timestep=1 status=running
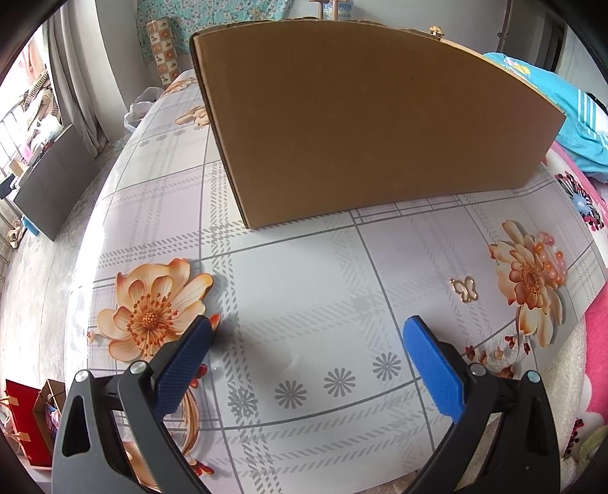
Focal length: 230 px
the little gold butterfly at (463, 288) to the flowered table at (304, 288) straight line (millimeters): 99
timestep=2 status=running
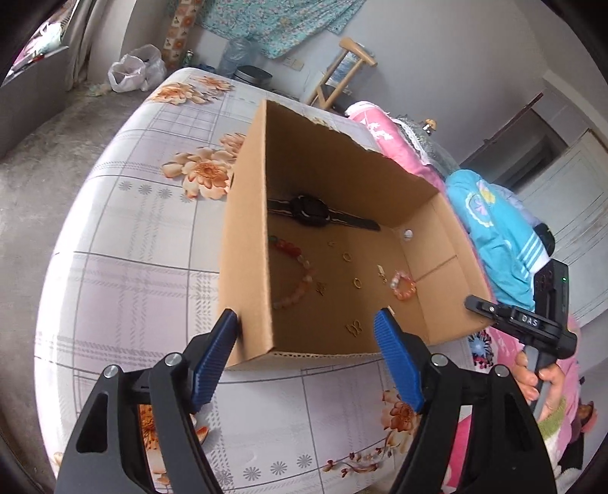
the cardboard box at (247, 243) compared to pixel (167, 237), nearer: cardboard box at (247, 243)
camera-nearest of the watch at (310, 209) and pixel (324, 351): pixel (324, 351)
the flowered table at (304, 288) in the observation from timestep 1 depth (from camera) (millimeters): 123
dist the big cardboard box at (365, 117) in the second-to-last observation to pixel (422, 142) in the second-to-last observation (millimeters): 41
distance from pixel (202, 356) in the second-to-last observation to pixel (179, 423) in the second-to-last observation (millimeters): 45
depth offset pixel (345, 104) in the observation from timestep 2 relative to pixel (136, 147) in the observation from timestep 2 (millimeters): 657
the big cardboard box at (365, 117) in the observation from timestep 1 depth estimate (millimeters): 86
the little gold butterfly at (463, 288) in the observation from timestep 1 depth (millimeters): 120
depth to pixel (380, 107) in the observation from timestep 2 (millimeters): 1728
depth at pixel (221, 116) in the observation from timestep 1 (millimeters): 74
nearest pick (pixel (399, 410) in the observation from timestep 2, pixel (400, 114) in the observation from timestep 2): pixel (399, 410) in the observation from timestep 2
